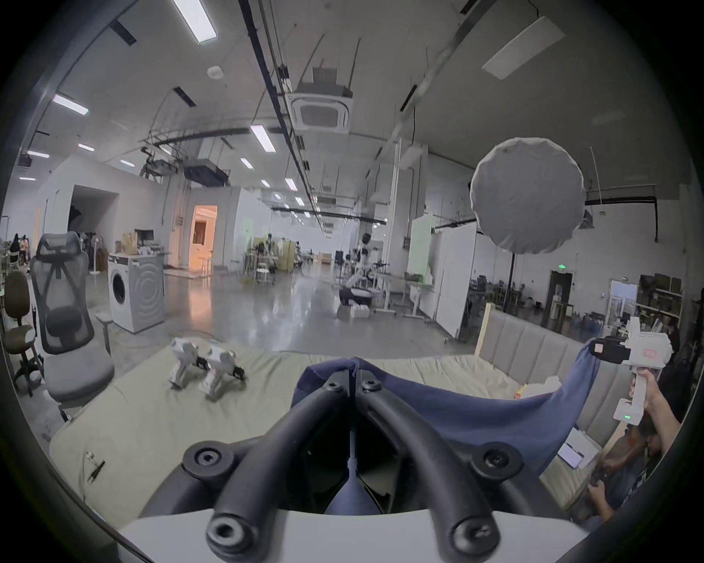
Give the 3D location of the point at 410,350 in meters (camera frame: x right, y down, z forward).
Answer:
(0.739, 0.876, 2.507)

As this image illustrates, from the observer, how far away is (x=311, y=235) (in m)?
7.58

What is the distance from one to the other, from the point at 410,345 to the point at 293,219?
649.5 cm

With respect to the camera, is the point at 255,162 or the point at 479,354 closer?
the point at 479,354

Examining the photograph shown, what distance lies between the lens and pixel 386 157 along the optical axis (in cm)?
633.4

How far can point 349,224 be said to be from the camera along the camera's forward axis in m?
7.62

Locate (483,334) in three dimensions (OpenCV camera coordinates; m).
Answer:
(0.921, 0.372, 1.242)

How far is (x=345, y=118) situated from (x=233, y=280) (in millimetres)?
4949

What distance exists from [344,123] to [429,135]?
12.127 ft

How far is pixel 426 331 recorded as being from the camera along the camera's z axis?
330.9 cm

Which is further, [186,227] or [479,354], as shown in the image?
[186,227]

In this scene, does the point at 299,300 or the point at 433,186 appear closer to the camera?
the point at 299,300

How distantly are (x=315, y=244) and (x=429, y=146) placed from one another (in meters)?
5.36

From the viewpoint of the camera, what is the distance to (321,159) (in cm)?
722.1

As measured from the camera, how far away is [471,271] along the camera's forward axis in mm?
2654

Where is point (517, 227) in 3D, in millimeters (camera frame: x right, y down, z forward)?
(1104, -361, 1070)

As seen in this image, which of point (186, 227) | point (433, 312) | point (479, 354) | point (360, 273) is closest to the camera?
point (479, 354)

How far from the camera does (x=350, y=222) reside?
25.023ft

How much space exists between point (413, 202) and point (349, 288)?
3678mm

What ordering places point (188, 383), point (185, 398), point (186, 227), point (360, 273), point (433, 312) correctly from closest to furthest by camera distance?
1. point (185, 398)
2. point (188, 383)
3. point (433, 312)
4. point (360, 273)
5. point (186, 227)

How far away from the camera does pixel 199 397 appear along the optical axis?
0.58 meters

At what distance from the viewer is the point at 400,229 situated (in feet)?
19.93

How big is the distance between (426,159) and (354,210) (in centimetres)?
347.2
